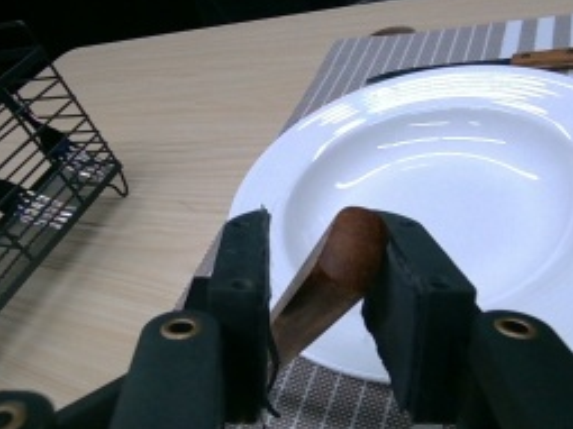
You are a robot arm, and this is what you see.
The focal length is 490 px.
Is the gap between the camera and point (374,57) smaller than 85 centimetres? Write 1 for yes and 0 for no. 1
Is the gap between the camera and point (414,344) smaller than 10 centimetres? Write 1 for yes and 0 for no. 1
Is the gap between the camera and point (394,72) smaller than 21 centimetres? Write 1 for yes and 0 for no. 0
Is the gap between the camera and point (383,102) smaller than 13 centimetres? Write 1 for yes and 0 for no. 0
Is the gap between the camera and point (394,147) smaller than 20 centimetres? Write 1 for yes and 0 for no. 0
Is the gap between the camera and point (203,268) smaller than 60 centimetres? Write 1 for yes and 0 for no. 1
